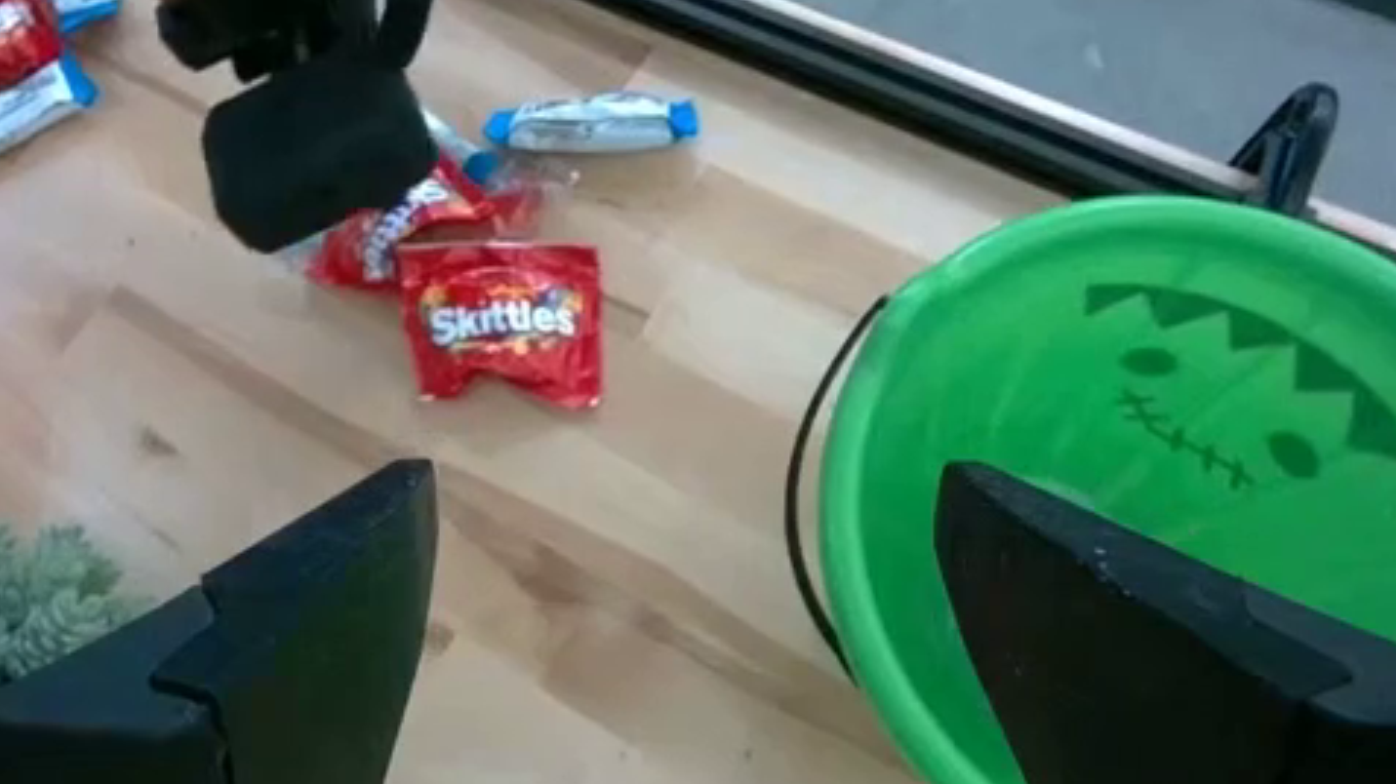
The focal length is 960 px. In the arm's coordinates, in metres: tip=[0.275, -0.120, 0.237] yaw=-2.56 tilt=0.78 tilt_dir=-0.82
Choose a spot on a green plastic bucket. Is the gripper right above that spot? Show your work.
Green plastic bucket: at (1157, 481)
Where the gripper would land: (765, 681)
Offset right in the picture ≈ 0.137 m
Offset up in the picture ≈ 0.062 m
Picture right, in the arm's axes = (cos(yaw), sin(yaw)) = (cos(-2.56), sin(-2.56)) = (-0.836, -0.549)
Picture up, in the arm's axes = (-sin(yaw), cos(yaw)) = (0.549, -0.836)
Move = offset right × picture right + offset up × picture up = 0.137 × (-0.836, -0.549) + 0.062 × (0.549, -0.836) = (-0.080, -0.127) m
Target = tip + move = (0.275, -0.120) + (-0.080, -0.127) = (0.195, -0.247) m
Distance to move = √((-0.080)² + (-0.127)²) = 0.150 m
Lined up (within 0.02 m)? 0.150 ≥ 0.02, so no
